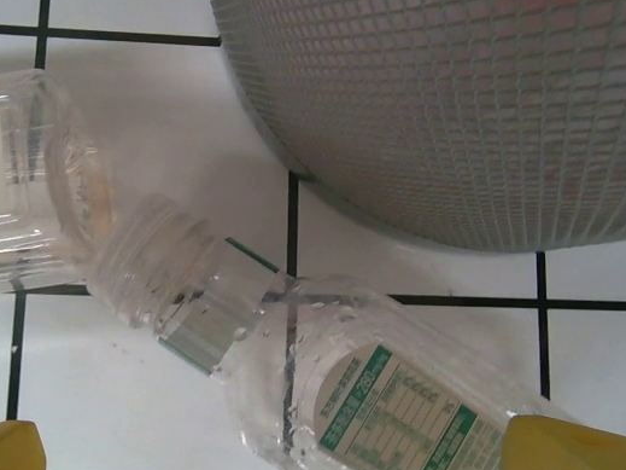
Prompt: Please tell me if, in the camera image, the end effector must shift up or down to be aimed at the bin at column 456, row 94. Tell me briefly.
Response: Up in the wrist-cam view.

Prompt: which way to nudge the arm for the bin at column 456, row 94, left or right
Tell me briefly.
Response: Hmm, right.

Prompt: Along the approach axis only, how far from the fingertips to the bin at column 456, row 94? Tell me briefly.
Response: Something like 3 cm.

